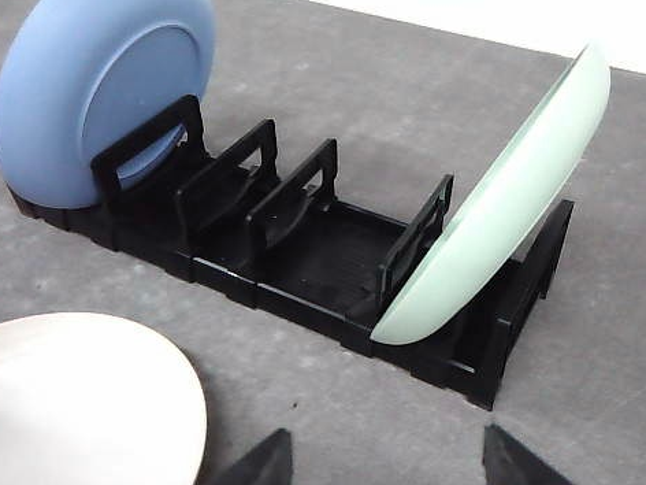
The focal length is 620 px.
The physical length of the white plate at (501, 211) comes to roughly 165 millimetres.
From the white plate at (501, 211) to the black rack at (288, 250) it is 228 millimetres.
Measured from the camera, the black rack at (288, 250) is 456 millimetres away.
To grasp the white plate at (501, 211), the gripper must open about 31 millimetres.
